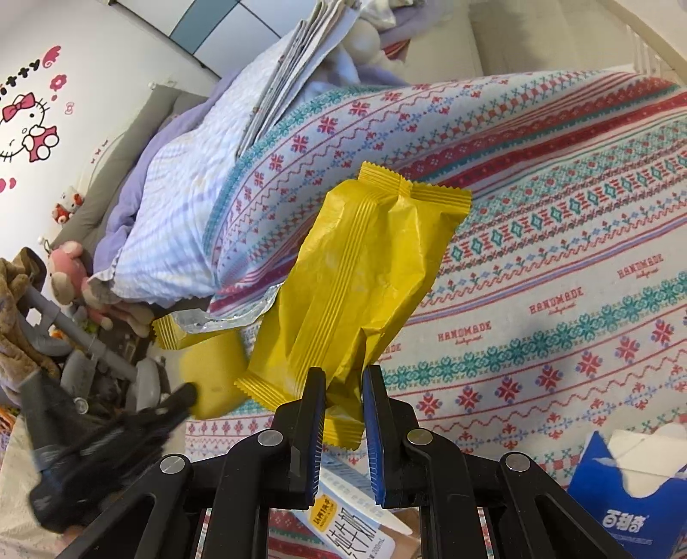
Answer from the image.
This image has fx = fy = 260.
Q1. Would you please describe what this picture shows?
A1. A gripper holds a crinkled yellow wrapper above a bed with patterned bedding, with boxes, soft toys and a decorated wall around it.

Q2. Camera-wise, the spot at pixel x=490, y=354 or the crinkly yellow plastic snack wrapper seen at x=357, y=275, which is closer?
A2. crinkly yellow plastic snack wrapper seen at x=357, y=275

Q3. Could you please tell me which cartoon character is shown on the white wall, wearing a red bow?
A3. Hello Kitty

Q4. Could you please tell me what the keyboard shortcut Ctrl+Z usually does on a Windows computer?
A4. Undoes the last action

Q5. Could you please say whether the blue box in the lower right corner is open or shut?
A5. The blue box is open.

